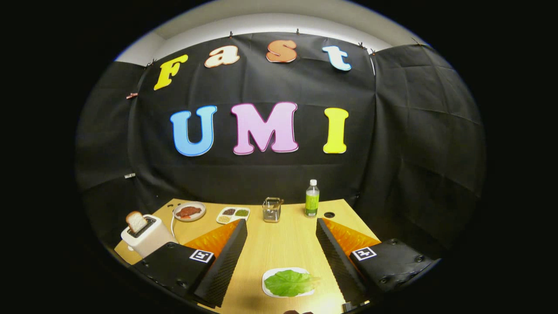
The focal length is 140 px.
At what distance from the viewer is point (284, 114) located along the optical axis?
2.374 ft

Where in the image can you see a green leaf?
(290, 282)

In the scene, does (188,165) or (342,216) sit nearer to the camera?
(342,216)

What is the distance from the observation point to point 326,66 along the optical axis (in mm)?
680

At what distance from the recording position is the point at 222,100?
2.202ft

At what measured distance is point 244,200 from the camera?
2.650ft

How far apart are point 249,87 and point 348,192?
3.205 ft

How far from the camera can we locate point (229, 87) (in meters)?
0.657

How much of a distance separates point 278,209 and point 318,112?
2.034 ft

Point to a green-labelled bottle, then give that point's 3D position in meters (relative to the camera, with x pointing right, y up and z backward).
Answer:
(311,199), at (0.125, -0.180, -0.592)

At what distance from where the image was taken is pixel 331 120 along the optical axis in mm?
760

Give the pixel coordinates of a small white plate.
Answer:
(269,274)

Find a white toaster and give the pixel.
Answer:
(146, 237)

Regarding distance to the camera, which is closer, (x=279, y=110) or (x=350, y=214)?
(x=350, y=214)

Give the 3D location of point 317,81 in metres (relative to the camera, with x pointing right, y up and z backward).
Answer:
(0.202, 0.549, -0.700)

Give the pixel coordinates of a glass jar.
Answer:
[272,209]

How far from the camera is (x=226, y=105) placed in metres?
0.681

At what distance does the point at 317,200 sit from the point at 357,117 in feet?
2.083

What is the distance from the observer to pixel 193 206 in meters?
0.645

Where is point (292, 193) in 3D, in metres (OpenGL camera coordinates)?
(0.058, -0.207, -0.827)

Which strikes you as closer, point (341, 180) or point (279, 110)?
point (279, 110)

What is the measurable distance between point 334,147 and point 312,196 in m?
0.383
